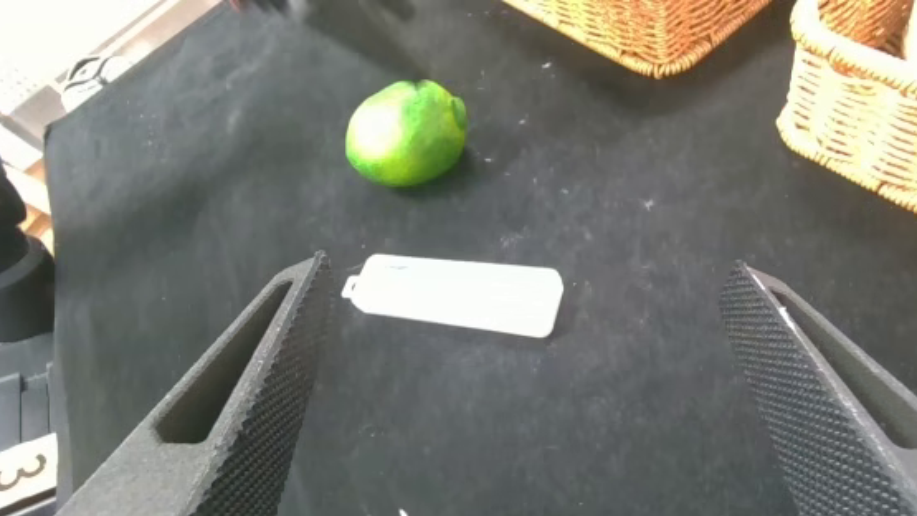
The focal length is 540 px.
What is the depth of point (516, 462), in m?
0.256
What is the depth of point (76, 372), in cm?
40.6
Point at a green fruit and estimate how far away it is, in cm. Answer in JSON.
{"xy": [403, 143], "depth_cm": 33.0}
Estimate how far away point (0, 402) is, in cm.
44.8
